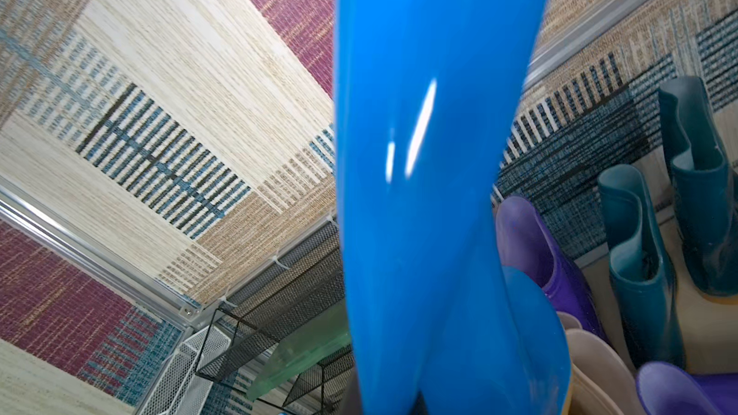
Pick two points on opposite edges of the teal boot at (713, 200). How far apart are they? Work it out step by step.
Real size ≈ 29.6 cm
Edge pixels: (689, 76), (733, 302)
Apparent size = √((733 − 689)² + (302 − 76)²) = 230 px
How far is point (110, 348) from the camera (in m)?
0.52
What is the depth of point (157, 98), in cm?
43.4
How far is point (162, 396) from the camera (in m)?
0.51
